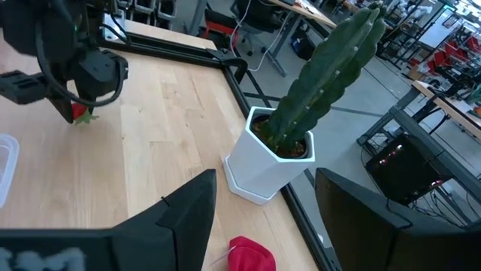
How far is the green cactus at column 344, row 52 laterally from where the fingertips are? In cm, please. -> About 12.1 cm right.
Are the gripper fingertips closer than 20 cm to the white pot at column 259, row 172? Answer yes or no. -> no
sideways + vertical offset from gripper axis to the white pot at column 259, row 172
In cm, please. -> The in-plane displacement from the gripper axis to the white pot at column 259, row 172 amounts to 1.9 cm right and 14.2 cm down.
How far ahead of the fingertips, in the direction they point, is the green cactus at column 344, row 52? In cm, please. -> That'd be 23.2 cm.
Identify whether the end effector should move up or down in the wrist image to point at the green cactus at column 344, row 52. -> Shift up, then it points at the green cactus at column 344, row 52.
